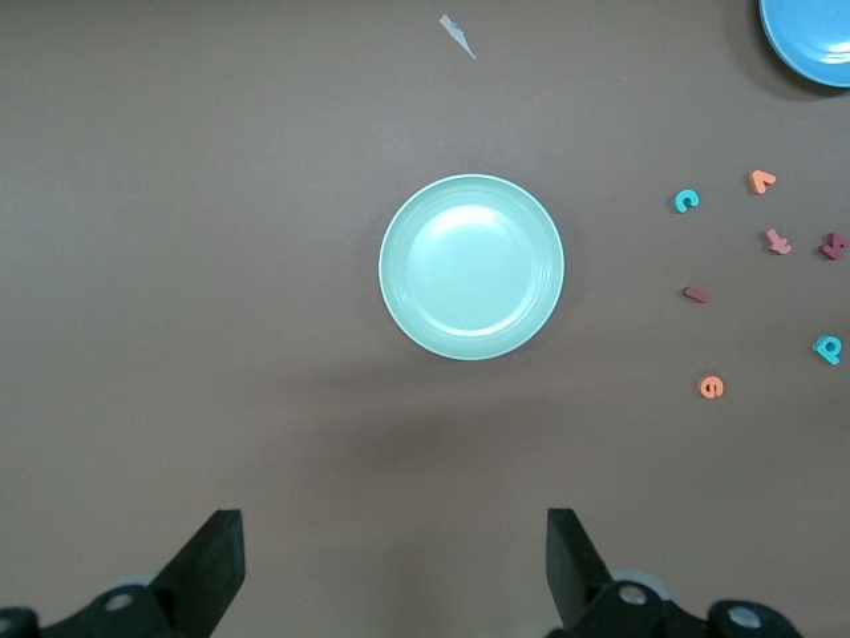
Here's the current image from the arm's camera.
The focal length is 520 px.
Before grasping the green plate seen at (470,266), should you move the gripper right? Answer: yes
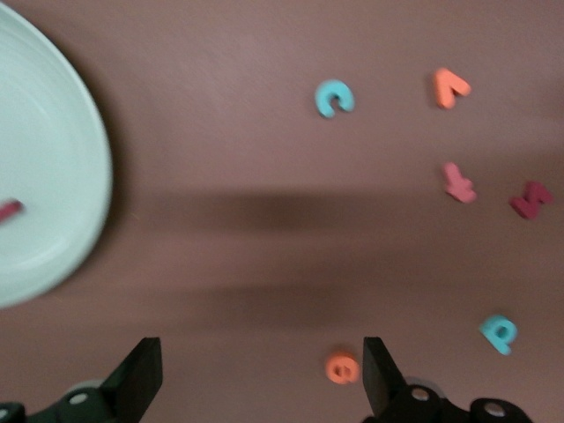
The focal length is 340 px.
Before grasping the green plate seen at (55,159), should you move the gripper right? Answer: no
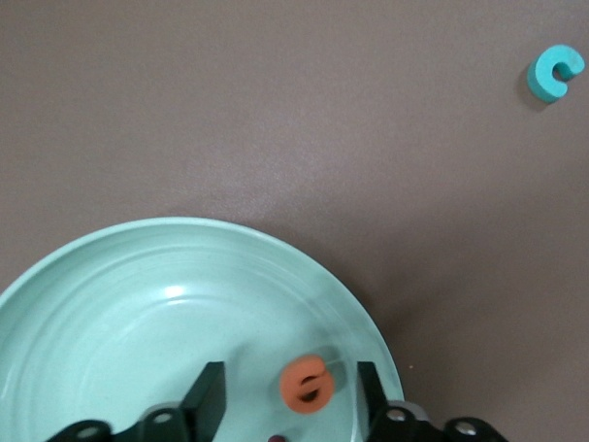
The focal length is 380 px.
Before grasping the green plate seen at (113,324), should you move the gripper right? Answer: no
